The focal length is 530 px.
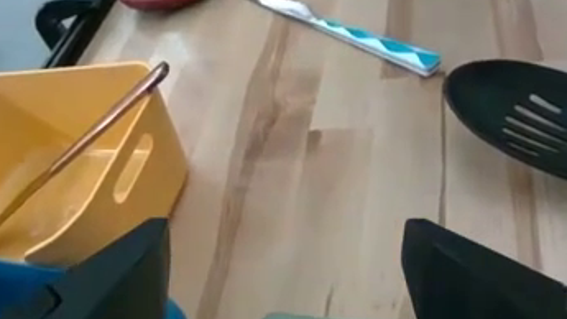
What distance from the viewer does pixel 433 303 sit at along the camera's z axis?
0.10 meters

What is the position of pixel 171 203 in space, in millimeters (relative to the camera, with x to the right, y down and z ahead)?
(-74, 28, 344)

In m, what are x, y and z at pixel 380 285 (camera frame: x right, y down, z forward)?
(0.049, 0.064, 0.278)

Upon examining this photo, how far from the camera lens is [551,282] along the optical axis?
8.1 centimetres

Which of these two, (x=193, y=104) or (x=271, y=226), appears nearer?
(x=271, y=226)

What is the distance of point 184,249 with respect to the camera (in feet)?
1.09

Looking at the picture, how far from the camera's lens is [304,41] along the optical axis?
0.43m

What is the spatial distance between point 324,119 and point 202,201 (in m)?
0.10

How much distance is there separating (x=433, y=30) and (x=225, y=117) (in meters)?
0.16

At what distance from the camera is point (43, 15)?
0.56 m

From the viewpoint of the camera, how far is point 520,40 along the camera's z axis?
35.7 cm

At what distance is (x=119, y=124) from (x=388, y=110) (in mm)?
193

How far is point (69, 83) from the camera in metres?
0.37

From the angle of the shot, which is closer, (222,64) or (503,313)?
(503,313)

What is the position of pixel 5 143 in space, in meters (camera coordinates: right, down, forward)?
(-0.231, -0.013, 0.423)

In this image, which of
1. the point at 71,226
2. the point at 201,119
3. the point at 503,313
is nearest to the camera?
the point at 503,313

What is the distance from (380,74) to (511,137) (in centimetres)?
11.6

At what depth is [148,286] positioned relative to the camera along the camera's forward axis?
8.7 cm

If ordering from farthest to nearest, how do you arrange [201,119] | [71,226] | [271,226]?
1. [201,119]
2. [271,226]
3. [71,226]

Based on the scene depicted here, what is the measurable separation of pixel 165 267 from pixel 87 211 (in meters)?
0.19

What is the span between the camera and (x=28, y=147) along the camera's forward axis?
436 mm

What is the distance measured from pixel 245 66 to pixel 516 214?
23.8cm

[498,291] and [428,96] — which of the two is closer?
[498,291]
